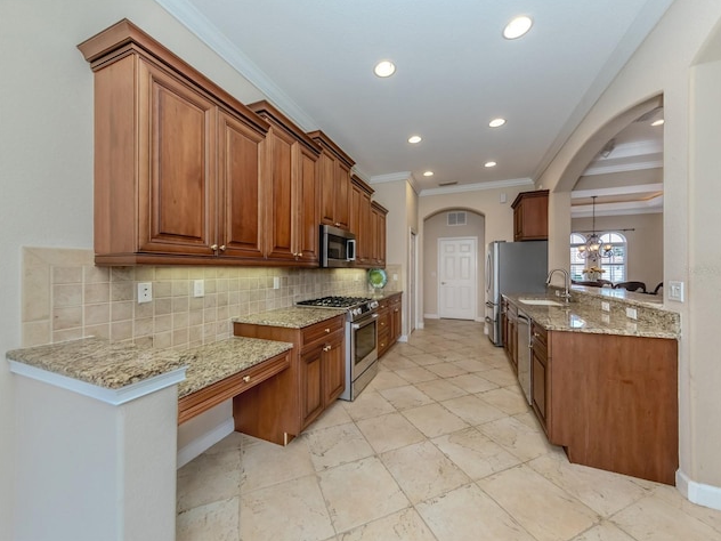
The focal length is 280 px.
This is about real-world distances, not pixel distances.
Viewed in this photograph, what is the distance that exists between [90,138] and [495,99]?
321 centimetres

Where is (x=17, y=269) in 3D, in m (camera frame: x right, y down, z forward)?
(-1.41, 0.00, 1.16)

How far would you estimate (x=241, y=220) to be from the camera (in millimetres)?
1822

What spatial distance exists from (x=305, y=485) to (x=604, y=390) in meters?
2.01

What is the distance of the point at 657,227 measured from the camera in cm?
791

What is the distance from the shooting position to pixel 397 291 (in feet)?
16.1

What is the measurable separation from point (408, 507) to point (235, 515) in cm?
94

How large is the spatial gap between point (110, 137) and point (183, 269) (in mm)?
792

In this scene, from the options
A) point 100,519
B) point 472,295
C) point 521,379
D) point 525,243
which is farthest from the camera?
point 472,295

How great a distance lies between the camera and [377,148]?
399cm

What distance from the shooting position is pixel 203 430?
2.03 metres

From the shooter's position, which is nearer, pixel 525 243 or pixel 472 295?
pixel 525 243

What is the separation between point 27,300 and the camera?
3.87 ft

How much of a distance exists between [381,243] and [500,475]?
11.5 ft

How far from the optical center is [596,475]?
5.87 ft

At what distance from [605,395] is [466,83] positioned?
2.70 metres

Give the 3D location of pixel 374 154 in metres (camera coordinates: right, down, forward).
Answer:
(0.21, -1.74, 4.20)

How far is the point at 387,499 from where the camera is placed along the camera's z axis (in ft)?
5.27

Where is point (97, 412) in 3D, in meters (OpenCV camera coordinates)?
(-0.86, 0.47, 0.93)

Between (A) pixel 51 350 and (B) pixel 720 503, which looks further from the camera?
(B) pixel 720 503

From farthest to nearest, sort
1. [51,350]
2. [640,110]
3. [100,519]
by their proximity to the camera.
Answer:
[640,110], [51,350], [100,519]

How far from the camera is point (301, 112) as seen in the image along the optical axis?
299cm

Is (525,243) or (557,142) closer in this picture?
(557,142)
